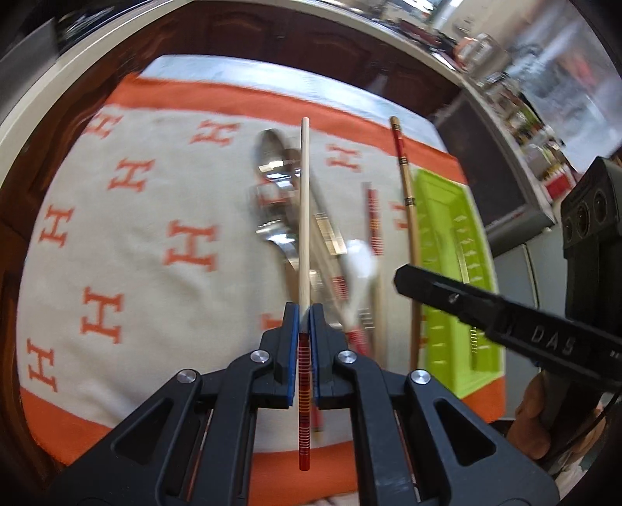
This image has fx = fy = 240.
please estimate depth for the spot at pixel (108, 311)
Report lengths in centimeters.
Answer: 14.4 cm
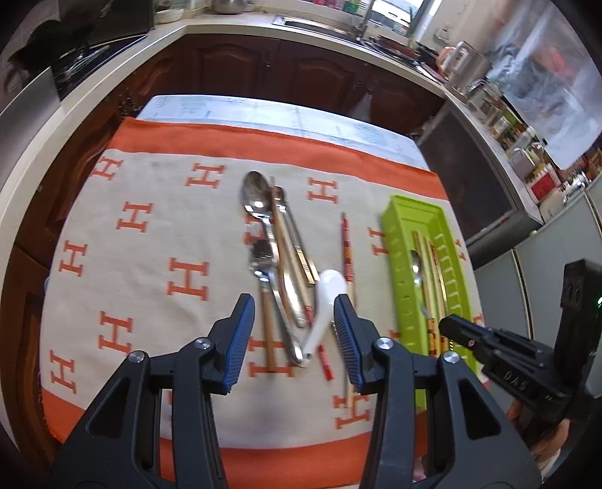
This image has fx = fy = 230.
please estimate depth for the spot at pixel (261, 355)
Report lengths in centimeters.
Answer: 20.5 cm
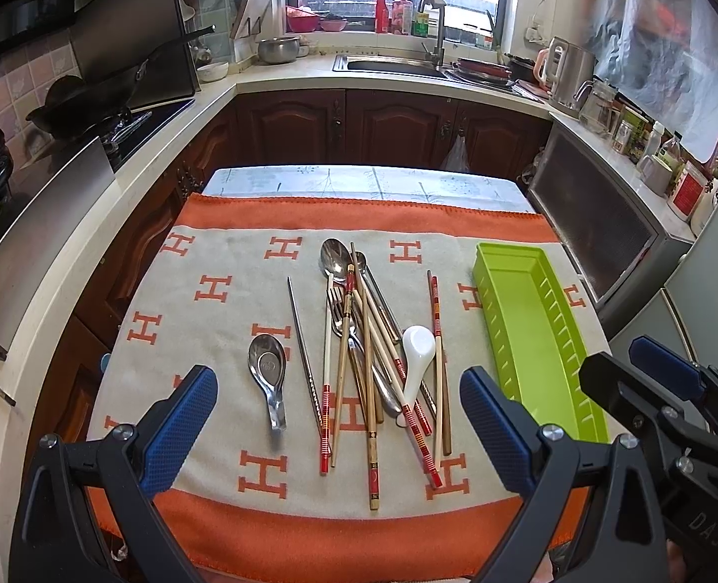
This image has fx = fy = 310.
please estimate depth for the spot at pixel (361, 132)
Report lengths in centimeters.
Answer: 86.3 cm
